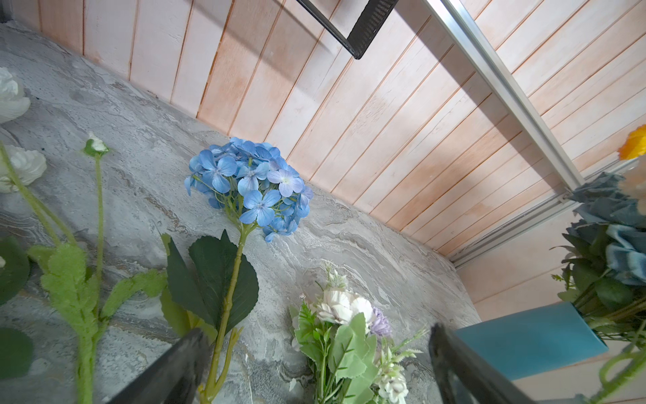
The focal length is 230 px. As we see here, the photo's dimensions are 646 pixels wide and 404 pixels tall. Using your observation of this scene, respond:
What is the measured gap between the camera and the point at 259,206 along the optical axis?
0.249 m

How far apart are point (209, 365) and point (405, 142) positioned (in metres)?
0.530

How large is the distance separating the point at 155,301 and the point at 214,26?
1.312 ft

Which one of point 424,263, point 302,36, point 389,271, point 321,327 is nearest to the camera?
point 321,327

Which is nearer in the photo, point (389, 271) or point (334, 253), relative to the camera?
point (334, 253)

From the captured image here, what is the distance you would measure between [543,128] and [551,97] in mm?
71

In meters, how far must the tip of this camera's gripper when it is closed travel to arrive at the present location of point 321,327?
0.188

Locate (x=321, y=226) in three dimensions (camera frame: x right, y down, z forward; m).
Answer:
(0.010, 0.035, 0.466)

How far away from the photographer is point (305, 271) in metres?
0.370

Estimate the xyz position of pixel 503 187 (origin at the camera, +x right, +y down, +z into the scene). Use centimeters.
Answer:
(52.8, -5.5, 63.8)

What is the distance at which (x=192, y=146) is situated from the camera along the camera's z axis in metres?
0.386

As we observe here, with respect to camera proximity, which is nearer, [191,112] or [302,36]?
[302,36]

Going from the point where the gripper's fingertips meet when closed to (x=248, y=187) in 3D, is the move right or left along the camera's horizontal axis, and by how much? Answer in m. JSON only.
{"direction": "left", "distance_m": 0.073}

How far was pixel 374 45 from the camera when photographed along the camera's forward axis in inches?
16.11

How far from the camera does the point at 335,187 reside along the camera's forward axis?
1.980 feet

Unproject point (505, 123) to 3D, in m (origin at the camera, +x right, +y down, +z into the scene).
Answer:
(0.432, -0.183, 0.516)

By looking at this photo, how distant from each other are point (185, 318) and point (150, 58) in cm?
42.1

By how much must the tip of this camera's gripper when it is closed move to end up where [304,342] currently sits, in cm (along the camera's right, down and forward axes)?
(-1.2, 9.0, 15.9)

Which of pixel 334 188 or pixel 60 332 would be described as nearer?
pixel 60 332

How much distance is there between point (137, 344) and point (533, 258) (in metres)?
0.917

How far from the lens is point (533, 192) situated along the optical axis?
2.147 ft

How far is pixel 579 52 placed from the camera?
1.413 feet

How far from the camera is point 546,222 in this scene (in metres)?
0.659

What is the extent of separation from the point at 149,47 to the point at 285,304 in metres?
0.460

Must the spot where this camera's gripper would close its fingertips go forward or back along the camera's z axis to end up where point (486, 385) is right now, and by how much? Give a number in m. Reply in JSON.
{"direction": "back", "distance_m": 0.031}

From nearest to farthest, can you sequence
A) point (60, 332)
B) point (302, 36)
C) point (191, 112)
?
point (60, 332), point (302, 36), point (191, 112)

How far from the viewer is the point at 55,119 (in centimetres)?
28.1
